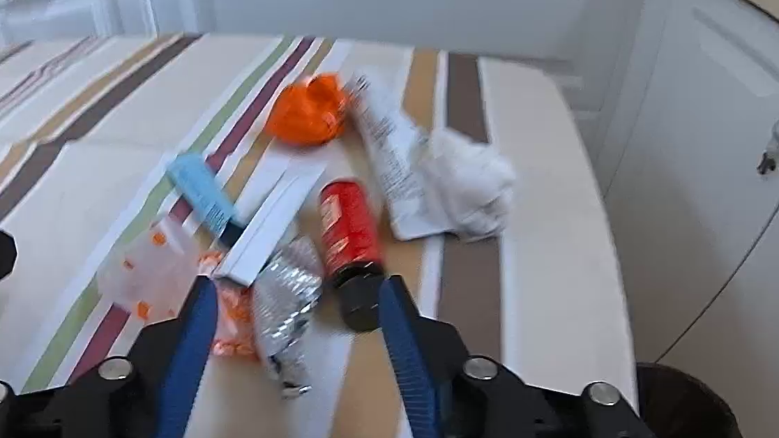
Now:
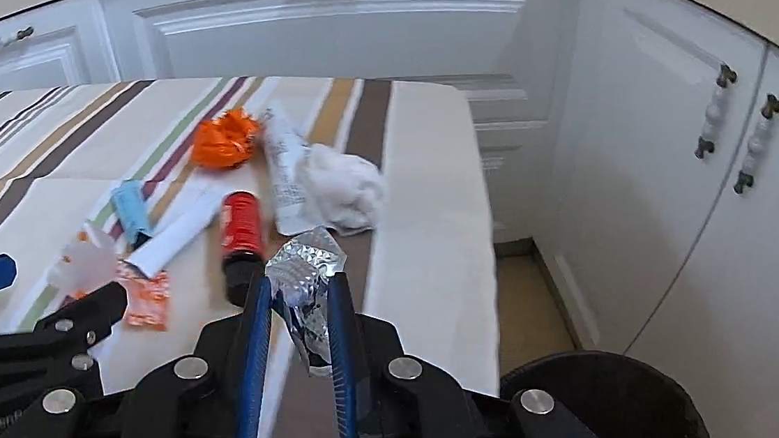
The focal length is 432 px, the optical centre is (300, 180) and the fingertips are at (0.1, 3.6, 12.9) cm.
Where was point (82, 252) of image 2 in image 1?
[156, 258]
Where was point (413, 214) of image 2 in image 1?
[536, 217]
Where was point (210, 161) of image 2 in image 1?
[291, 135]
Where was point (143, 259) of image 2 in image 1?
[237, 260]
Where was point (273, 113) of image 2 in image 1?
[366, 83]
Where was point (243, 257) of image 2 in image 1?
[362, 269]
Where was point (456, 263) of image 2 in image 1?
[586, 276]
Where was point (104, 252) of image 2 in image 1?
[186, 258]
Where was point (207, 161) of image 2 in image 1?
[287, 135]
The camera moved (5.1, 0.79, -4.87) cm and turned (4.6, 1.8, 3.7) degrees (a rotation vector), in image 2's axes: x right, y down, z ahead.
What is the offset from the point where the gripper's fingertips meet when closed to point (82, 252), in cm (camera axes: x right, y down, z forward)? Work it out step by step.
In image 1: (156, 258)
Lens distortion: too large to triangulate
Depth ~ 19.2 cm
Right of the camera ~ -10.8 cm
Down from the camera ~ 3.6 cm
Offset = (right, down, depth) - fingertips = (-10.8, 3.6, 19.2) - (0.1, 3.6, 12.9) = (-10.9, 0.0, 6.3) cm
Is that point where the fingertips would close? no
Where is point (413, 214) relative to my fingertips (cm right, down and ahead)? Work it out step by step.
In image 1: (536, 217)
Lens distortion: too large to triangulate
Depth ~ 25.3 cm
Right of the camera ~ 6.8 cm
Down from the camera ~ 2.0 cm
Offset = (right, down, depth) - fingertips = (6.8, 2.0, 25.3) - (0.1, 3.6, 12.9) = (6.7, -1.6, 12.4) cm
Is that point where the fingertips would close? no
